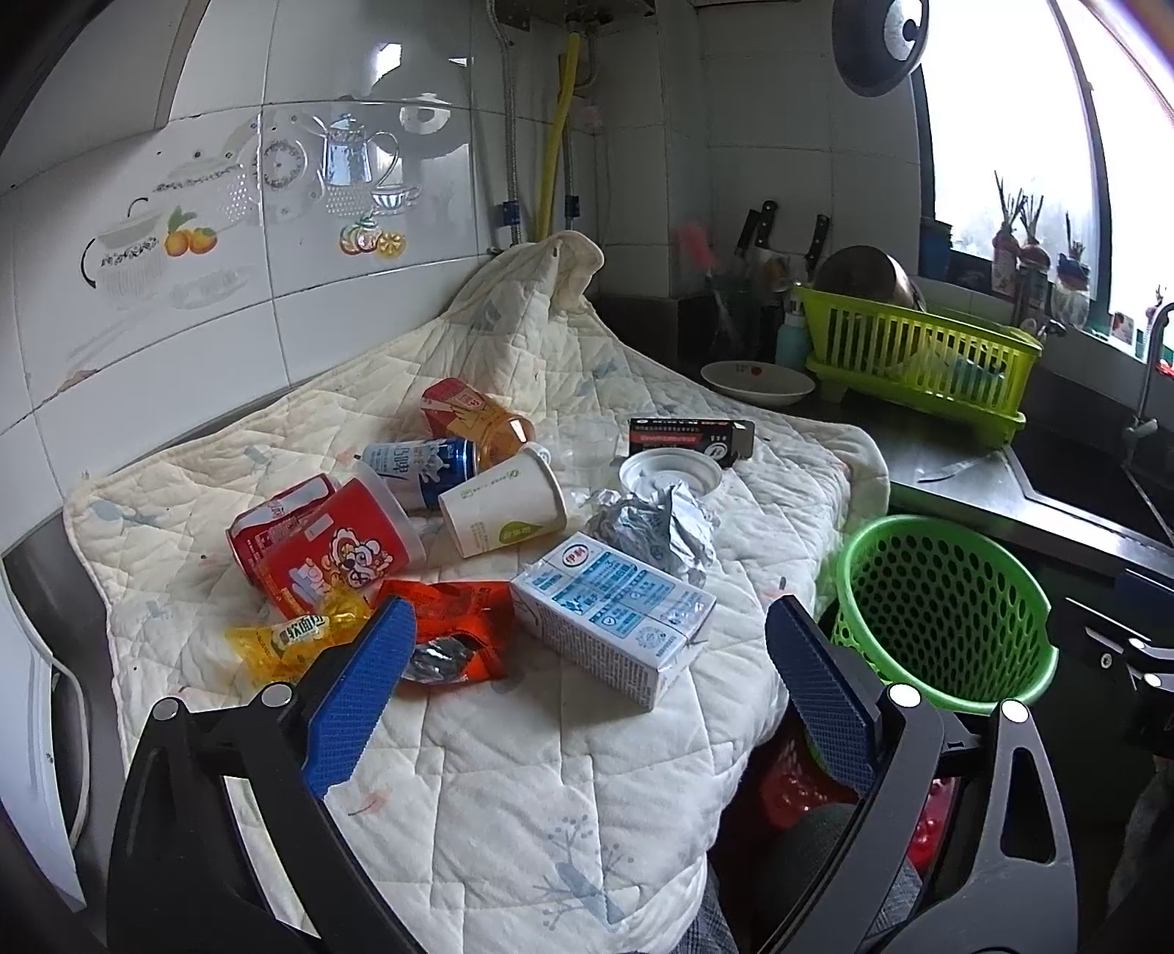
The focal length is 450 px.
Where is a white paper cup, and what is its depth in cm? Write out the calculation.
Location: (511, 501)
Edge pixels: (451, 533), (556, 481)
Size in the image = sqrt((556 - 451)^2 + (533 - 481)^2) = 117 px
Real size: about 8.7 cm
Distance from the camera = focal length * real size / size in the image = 450 * 8.7 / 117 = 33.5 cm
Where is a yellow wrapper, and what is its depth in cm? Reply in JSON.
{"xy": [279, 654], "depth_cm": 19.7}
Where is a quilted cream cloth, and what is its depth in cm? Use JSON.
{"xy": [523, 813], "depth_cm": 17.1}
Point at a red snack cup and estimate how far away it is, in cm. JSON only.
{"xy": [360, 538], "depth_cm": 27.7}
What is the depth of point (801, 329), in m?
0.71
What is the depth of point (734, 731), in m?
0.21
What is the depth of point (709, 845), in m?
0.18
